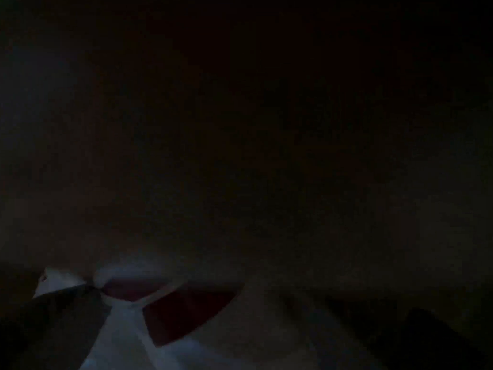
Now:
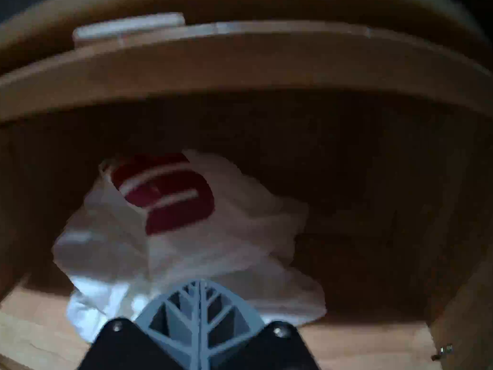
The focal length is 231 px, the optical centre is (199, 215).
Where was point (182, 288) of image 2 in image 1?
moved
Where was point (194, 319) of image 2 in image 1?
moved
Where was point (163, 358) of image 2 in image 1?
on the gripper
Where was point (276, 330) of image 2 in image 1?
on the gripper
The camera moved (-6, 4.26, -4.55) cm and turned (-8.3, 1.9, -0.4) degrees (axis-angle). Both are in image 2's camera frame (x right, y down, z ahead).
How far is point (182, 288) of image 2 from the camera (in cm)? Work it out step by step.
Match in image 1: it moved, so can't triangulate
Depth ≈ 10.1 cm
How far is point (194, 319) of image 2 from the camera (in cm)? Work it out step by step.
Match in image 1: it moved, so can't triangulate
Depth ≈ 8.5 cm
